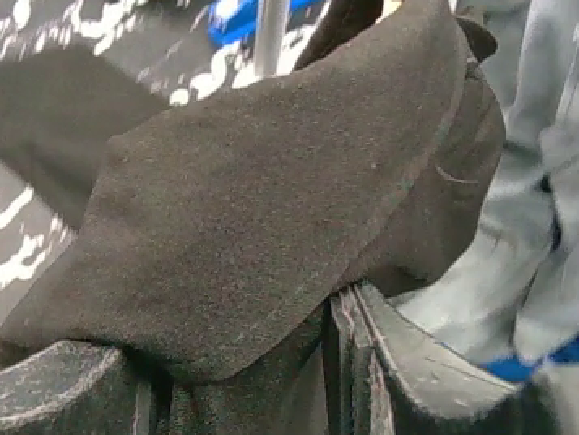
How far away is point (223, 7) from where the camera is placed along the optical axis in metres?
0.63

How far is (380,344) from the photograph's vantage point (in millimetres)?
94

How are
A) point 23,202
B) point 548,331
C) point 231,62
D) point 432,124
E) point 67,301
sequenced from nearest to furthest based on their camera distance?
point 67,301, point 432,124, point 548,331, point 23,202, point 231,62

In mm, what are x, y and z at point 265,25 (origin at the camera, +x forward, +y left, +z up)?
(505, 19, 153)

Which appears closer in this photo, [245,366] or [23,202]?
[245,366]

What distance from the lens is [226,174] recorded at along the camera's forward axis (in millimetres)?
114

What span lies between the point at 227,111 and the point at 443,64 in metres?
0.06

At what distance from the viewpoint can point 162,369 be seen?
113mm

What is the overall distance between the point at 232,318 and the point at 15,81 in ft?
1.91

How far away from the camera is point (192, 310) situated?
0.11 meters

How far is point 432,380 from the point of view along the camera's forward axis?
76 mm

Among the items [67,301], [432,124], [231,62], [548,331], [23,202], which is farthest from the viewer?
[231,62]

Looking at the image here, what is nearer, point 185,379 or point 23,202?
point 185,379

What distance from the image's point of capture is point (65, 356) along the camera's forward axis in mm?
98

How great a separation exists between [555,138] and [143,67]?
400mm

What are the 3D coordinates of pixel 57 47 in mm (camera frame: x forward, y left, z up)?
(641, 234, 171)

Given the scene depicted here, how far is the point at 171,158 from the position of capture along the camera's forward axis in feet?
0.37

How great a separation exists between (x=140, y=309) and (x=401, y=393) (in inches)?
2.03

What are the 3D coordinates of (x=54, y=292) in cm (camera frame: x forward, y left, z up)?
(11.3, 4.2, -1.3)

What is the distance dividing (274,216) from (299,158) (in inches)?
0.47

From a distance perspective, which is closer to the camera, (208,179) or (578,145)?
(208,179)

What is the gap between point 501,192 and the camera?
1.435 feet
